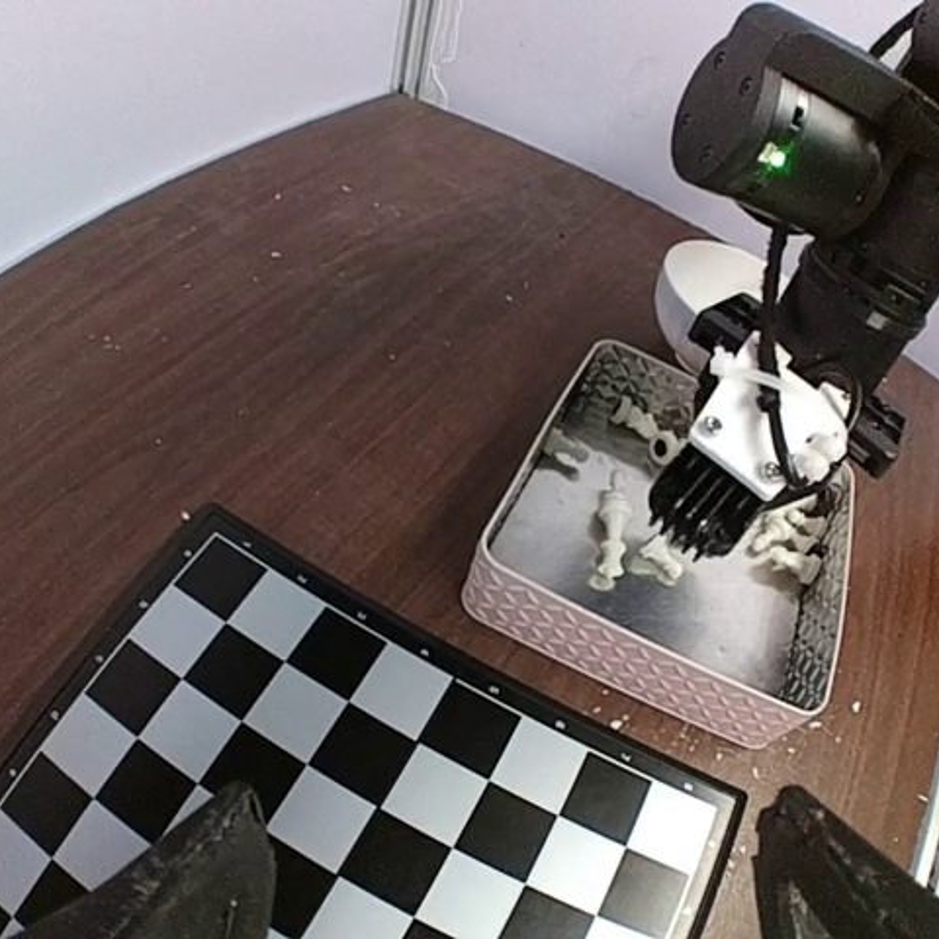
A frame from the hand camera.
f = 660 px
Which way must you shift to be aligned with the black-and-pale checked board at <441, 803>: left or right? Left.
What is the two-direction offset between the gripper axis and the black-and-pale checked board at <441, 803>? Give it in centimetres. Left by 2.8 centimetres and down by 12.1 centimetres.
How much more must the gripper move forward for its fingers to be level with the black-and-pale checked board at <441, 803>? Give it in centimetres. 10.1 centimetres.
